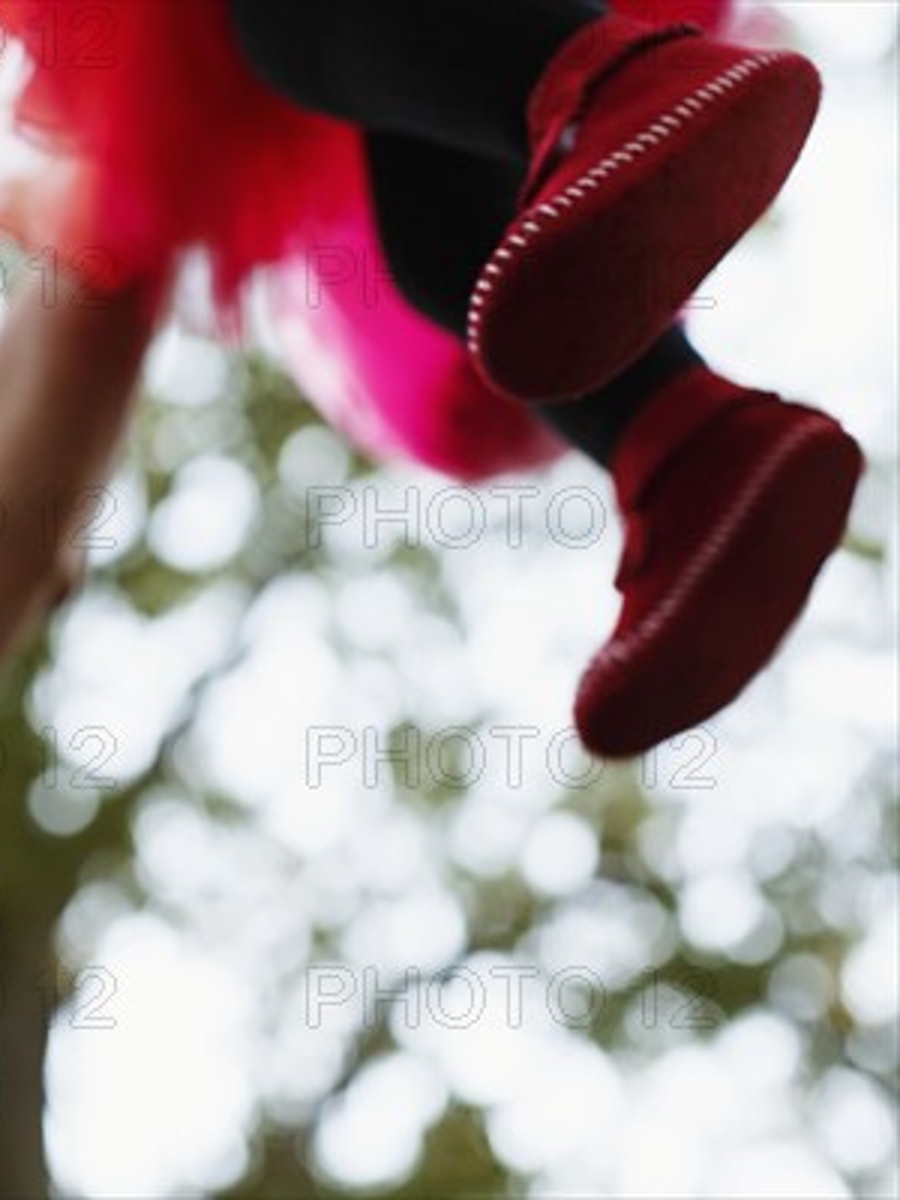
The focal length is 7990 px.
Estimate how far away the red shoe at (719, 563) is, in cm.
263.0
